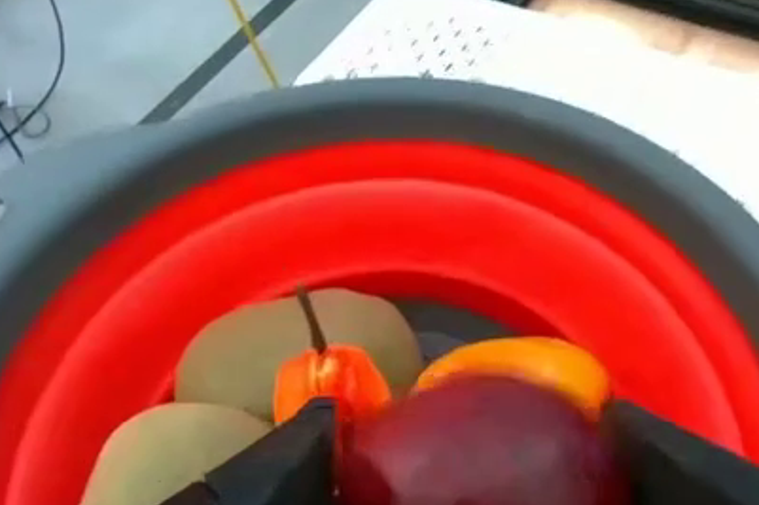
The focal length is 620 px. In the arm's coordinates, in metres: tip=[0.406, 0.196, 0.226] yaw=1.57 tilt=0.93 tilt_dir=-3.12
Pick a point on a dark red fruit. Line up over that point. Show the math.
Dark red fruit: pixel (489, 488)
Going straight down, the gripper lands at: (464, 421)
Offset right in the image ~ 0.001 m
Offset up in the image ~ -0.020 m
Image right, in the arm's axes = (cos(yaw), sin(yaw)) = (cos(1.57), sin(1.57)) = (0.001, 1.000)
Image up, in the arm's axes = (-sin(yaw), cos(yaw)) = (-1.000, 0.001)
Move = offset right * image right + offset up * image up = 0.001 * (0.001, 1.000) + (-0.020) * (-1.000, 0.001) = (0.020, 0.001) m
Goal = tip + move = (0.406, 0.196) + (0.020, 0.001) = (0.426, 0.197) m
Length of the move = sqrt(0.020**2 + 0.001**2) = 0.02002 m
Lined up to begin with (within 0.02 m)? 0.02002 >= 0.02, so no
